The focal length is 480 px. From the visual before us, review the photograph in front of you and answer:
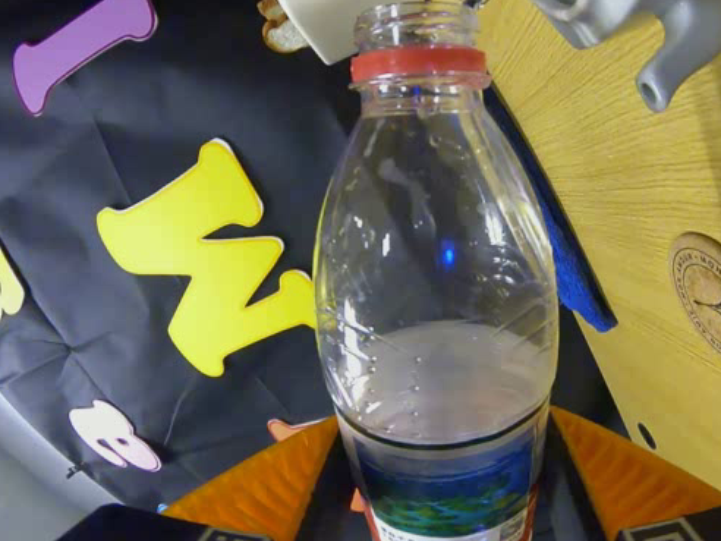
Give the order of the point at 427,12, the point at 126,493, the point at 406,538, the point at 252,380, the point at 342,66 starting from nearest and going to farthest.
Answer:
the point at 427,12
the point at 406,538
the point at 342,66
the point at 252,380
the point at 126,493

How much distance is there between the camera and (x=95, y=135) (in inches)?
24.53

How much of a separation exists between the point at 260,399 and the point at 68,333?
0.408m

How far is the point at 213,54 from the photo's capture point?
1.874ft

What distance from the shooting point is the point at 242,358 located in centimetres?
71.7

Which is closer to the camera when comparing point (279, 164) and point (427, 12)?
point (427, 12)

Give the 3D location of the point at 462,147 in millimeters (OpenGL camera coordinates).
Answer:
(20, 28, -89)

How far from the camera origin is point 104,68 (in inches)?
23.40

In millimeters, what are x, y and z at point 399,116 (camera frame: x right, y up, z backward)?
(7, 36, -91)

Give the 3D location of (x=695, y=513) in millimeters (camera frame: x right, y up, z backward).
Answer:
(61, -58, -62)

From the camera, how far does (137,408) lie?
792 millimetres

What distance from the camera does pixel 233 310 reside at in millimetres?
670

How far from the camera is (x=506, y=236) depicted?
0.292ft

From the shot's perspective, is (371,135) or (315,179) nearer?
(371,135)

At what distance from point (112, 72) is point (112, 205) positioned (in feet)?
0.762

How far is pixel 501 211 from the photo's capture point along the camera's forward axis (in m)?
0.089

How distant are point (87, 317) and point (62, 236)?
0.165 metres

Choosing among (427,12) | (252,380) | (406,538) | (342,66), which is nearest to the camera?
(427,12)

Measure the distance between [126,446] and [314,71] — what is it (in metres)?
0.886

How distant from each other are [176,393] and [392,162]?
2.635ft

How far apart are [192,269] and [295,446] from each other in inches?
22.95

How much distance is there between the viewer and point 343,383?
4.00 inches

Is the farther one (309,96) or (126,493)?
(126,493)
